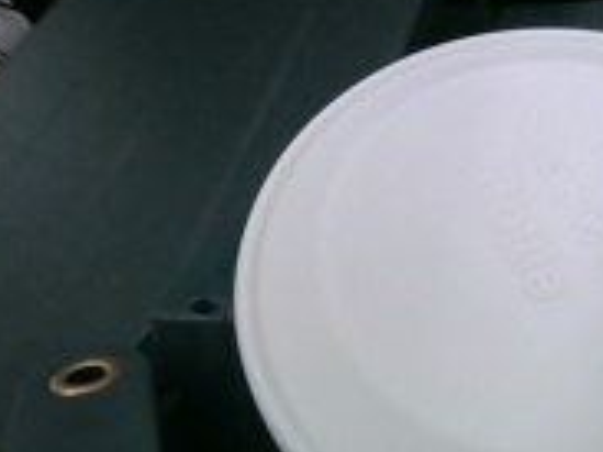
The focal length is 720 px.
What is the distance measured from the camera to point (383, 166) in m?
0.088

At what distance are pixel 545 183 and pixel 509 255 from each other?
0.011 metres

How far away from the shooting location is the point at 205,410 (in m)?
0.087

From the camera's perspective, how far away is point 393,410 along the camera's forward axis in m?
0.071

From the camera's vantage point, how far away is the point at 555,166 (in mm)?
82

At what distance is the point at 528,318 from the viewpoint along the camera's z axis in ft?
0.241

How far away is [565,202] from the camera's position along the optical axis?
0.261 feet

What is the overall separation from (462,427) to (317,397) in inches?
0.58

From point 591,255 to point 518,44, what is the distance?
3.5 cm

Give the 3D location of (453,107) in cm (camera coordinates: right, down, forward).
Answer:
(2.0, -1.5, 9.0)

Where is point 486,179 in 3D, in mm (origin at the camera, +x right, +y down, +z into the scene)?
(22, -5, 84)

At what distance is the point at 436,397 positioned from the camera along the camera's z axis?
0.071 metres

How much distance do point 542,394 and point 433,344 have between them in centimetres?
1.2

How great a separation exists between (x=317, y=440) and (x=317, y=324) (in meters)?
0.012

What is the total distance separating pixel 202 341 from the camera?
0.084m

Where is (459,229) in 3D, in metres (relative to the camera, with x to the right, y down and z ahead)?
(0.018, 0.000, 0.081)

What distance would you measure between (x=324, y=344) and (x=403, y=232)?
16mm

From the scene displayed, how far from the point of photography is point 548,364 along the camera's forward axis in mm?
70
